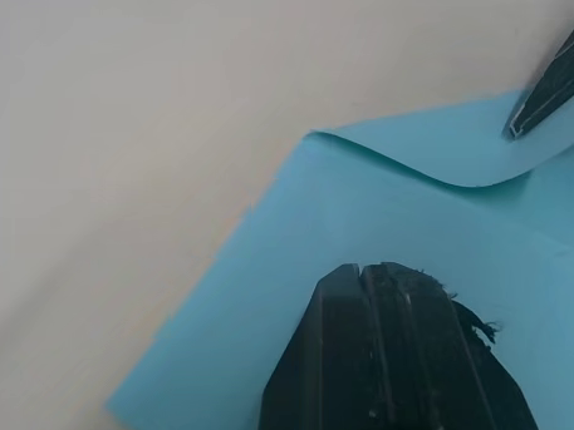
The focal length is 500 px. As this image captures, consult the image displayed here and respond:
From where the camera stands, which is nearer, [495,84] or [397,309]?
[397,309]

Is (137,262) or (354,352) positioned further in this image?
(137,262)

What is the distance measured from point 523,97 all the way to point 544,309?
60mm

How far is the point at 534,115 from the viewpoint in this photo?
10.9 centimetres

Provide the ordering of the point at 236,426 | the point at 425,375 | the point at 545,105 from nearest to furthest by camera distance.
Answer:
the point at 425,375
the point at 236,426
the point at 545,105

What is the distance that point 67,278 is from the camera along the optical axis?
0.368 ft

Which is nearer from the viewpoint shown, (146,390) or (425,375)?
(425,375)

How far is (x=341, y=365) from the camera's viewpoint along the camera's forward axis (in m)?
0.060

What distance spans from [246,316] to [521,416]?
5.4 cm

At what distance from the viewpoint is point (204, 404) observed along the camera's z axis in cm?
8.4

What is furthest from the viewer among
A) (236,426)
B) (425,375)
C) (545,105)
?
(545,105)

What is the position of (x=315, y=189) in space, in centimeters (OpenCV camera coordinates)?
(0.7, -0.6, 11.3)

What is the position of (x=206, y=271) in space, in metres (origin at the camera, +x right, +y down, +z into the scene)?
(-0.017, 0.012, 0.105)

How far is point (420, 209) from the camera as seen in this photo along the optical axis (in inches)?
4.25

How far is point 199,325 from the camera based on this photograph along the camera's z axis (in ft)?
0.316

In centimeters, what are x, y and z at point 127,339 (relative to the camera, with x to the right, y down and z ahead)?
(-3.1, 2.4, 9.8)

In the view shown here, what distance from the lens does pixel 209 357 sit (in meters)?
0.091

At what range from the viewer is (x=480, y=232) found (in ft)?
0.338

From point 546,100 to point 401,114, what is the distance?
0.114 ft

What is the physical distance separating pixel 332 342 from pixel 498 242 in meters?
0.056

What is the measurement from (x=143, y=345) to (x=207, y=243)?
0.98 inches

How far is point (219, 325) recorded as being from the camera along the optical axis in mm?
96
